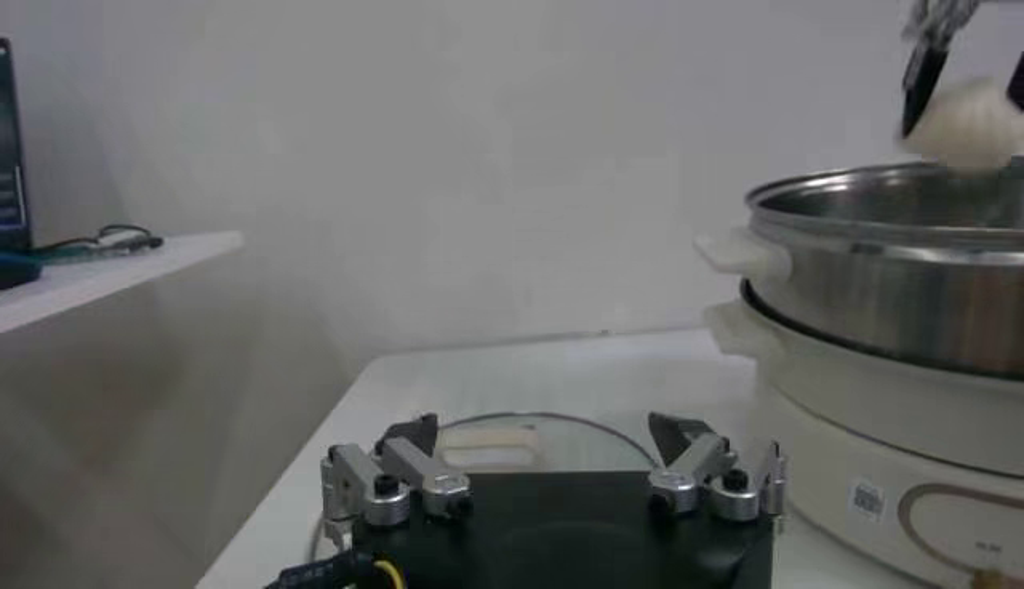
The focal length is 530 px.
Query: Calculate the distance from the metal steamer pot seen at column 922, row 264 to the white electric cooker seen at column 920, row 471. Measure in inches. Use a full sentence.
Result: The distance from the metal steamer pot seen at column 922, row 264 to the white electric cooker seen at column 920, row 471 is 4.6 inches.
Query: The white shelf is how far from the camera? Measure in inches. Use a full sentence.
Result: Looking through the camera, the white shelf is about 16.0 inches away.
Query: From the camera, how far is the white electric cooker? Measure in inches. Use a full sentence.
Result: Seen from the camera, the white electric cooker lies at a depth of 11.2 inches.
